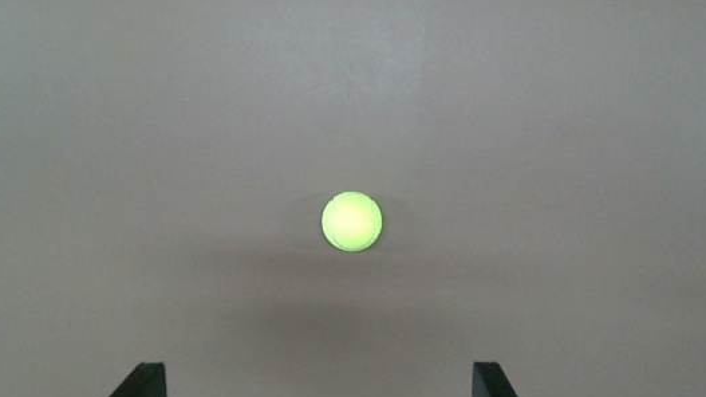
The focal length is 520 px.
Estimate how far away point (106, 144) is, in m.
0.608
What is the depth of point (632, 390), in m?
0.617
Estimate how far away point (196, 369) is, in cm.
62.7
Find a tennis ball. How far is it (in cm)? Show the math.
Position in the image: (351, 215)
Edges: (322, 221), (381, 221)
Size in the image = 381 - 322 = 59 px
Actual size ≈ 6.4 cm
Depth = focal length × actual size / size in the image = 520 × 6.4 / 59 = 56.4 cm
